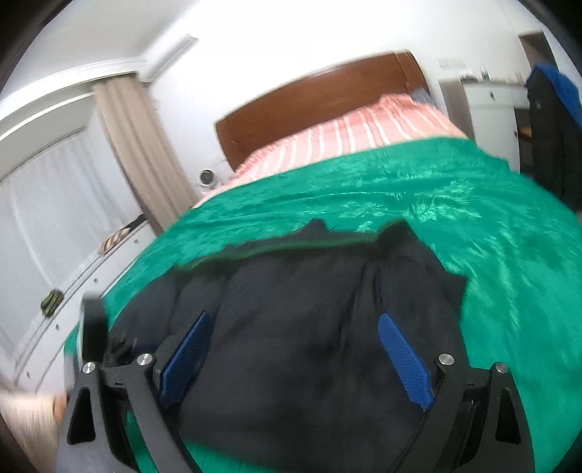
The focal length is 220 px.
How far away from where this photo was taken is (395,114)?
1158mm

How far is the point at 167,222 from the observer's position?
6.837 feet

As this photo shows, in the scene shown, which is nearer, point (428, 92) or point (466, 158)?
point (466, 158)

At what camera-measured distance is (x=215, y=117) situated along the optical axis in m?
1.837

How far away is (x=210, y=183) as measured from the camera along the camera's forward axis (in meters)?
2.155

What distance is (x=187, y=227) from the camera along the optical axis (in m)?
0.928

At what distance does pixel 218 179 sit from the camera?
2219 mm

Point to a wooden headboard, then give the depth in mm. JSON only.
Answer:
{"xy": [320, 94], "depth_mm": 1429}

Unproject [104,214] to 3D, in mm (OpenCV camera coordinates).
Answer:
(-2199, -419, 1880)

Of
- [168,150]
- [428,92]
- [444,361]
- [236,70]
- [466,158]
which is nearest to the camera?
[444,361]

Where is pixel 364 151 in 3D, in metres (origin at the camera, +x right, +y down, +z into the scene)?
(0.316, -0.435, 0.882)

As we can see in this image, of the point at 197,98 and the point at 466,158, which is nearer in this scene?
the point at 466,158

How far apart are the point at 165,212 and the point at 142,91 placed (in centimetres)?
158.4

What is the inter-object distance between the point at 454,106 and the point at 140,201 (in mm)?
2944

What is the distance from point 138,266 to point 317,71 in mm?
1836

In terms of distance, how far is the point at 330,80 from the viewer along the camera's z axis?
4.401 feet

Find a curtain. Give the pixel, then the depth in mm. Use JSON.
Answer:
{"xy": [142, 145], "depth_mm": 1795}

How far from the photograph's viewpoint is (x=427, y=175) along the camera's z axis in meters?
0.456

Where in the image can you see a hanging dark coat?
(553, 119)

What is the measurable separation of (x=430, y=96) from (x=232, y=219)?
167.2 cm
